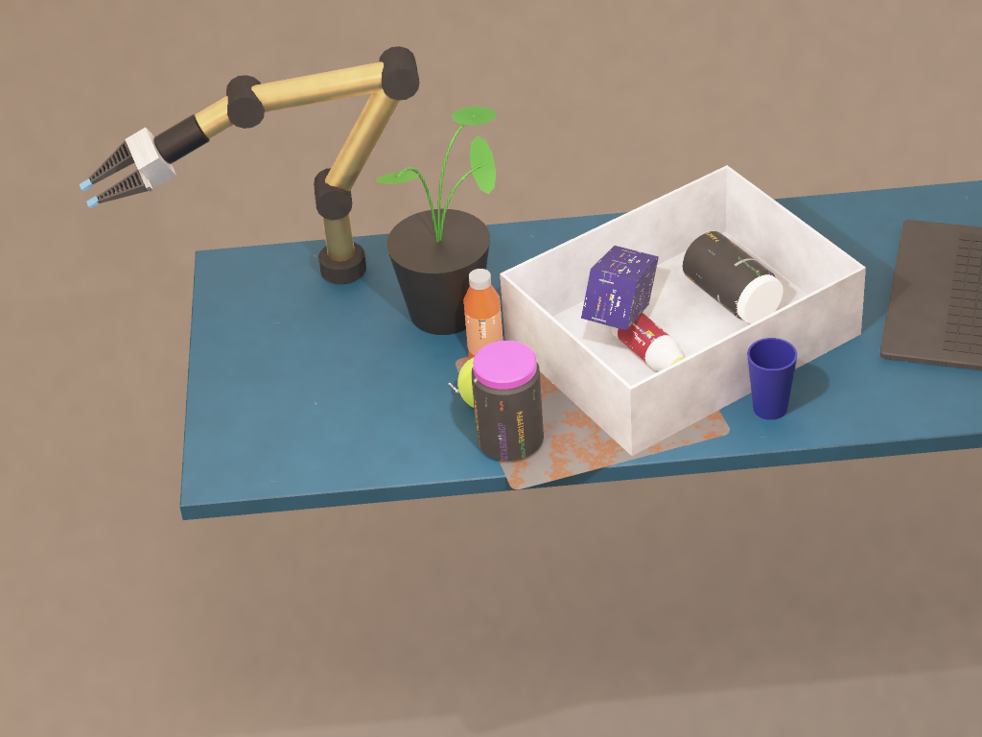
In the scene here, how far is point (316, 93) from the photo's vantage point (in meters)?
2.934

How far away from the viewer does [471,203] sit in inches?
173.46

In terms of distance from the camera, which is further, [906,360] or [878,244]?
[878,244]

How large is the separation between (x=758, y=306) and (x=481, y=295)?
0.392 metres

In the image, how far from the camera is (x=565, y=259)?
9.785ft

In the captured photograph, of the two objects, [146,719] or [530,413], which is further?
[146,719]

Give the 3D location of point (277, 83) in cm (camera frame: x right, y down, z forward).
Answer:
(-29.7, -39.6, 294.9)

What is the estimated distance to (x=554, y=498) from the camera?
3751 millimetres

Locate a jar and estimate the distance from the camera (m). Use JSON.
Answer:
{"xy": [732, 276], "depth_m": 2.962}

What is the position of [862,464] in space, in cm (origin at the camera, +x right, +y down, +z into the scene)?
(66.0, 17.1, 376.6)

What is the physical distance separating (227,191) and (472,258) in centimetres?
165.6

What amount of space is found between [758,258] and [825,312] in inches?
9.31

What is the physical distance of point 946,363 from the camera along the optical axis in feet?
9.519

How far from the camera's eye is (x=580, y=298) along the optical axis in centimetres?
304.7

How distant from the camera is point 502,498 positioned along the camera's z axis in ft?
12.332

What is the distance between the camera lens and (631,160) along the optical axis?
14.709ft

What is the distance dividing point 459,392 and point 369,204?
5.254 feet

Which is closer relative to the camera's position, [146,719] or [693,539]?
[146,719]
